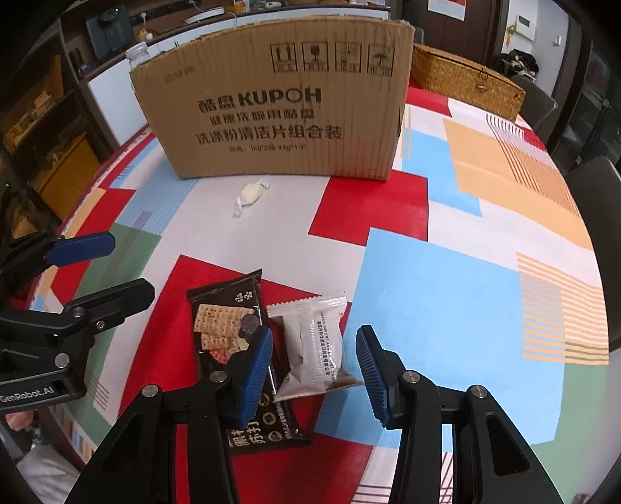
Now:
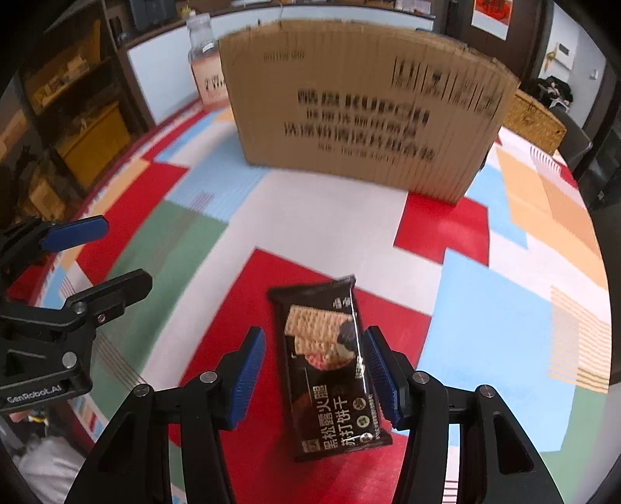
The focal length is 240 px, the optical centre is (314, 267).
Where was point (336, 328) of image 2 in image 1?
[237, 322]
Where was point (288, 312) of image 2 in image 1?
[197, 311]
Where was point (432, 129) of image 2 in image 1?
[329, 104]
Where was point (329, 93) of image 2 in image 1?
[223, 97]
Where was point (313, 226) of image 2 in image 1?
[230, 227]
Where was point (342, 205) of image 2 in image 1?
[258, 202]
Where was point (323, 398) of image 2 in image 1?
hidden
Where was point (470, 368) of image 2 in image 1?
[408, 357]
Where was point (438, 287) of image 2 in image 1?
[360, 270]
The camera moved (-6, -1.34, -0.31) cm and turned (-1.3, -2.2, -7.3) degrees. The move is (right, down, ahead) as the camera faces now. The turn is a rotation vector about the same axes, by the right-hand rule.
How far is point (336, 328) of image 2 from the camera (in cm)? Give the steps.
Match in image 1: (237, 322)
Lens distortion: small
With the camera's turn undone = (237, 322) rotated by (1.3, 2.2, 7.3) degrees = (241, 306)
Shift in x = 241 - 336 = -95 px
Pixels from centre = 241 - 314 = -73 px
Depth = (focal length * move right - pixels from centre * move ahead) / shift = (240 * (-6) - (-73) * (-0.31)) / (-95) = (-1440 - 22.63) / (-95) = -1462.63 / (-95) = 15.4 cm
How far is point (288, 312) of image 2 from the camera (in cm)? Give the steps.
Match in image 1: (197, 311)
Lens distortion: too large to triangulate
Estimated depth ≈ 15.6 cm
